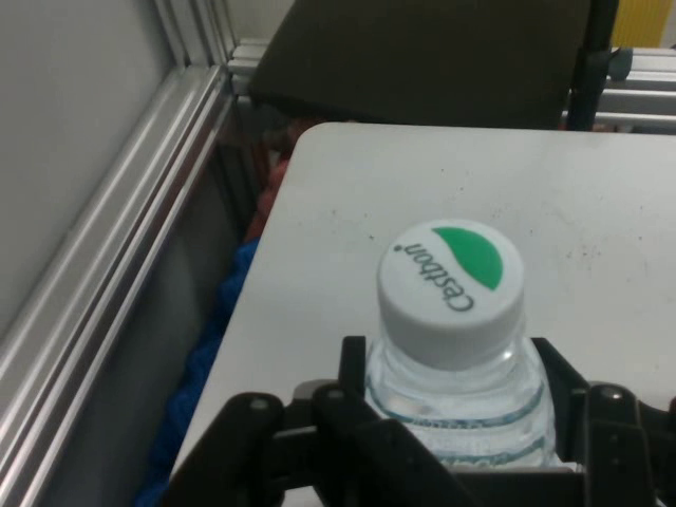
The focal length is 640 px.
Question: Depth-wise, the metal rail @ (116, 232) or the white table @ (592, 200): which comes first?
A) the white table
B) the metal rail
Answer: A) the white table

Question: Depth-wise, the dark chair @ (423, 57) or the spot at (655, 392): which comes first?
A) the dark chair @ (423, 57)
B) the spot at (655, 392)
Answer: B) the spot at (655, 392)

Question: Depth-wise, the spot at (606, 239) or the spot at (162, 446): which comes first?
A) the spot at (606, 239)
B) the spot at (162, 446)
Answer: A) the spot at (606, 239)

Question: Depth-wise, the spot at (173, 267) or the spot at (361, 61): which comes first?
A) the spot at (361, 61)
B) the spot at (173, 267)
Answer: A) the spot at (361, 61)

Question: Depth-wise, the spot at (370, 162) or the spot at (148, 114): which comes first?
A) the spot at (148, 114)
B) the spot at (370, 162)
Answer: B) the spot at (370, 162)

